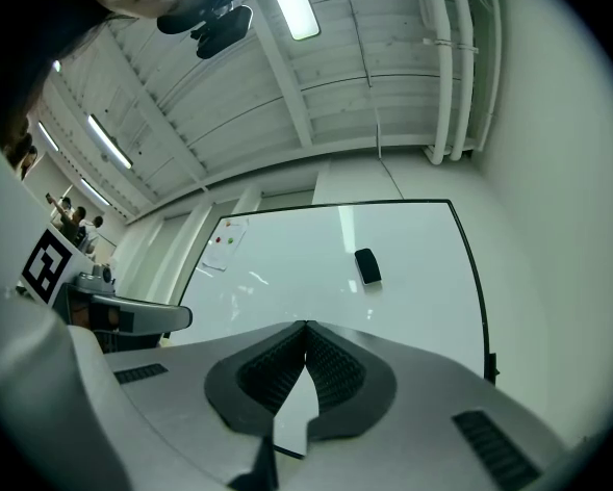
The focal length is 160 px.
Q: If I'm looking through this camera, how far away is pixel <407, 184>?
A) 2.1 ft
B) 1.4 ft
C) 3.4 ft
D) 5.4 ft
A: C)
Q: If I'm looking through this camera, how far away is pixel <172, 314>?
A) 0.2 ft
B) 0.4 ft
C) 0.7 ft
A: B)
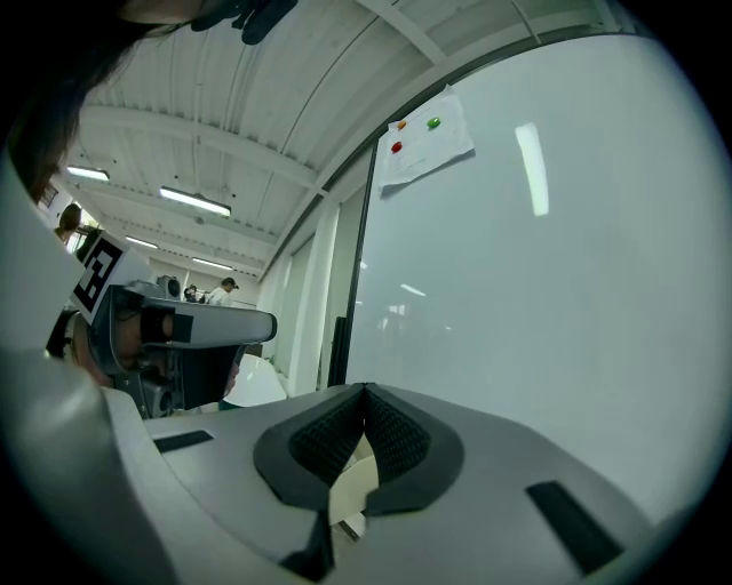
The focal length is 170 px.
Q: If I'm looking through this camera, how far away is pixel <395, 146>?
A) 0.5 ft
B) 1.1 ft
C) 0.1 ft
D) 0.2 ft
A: B)
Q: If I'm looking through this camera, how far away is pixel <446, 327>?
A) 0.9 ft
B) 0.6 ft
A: B)
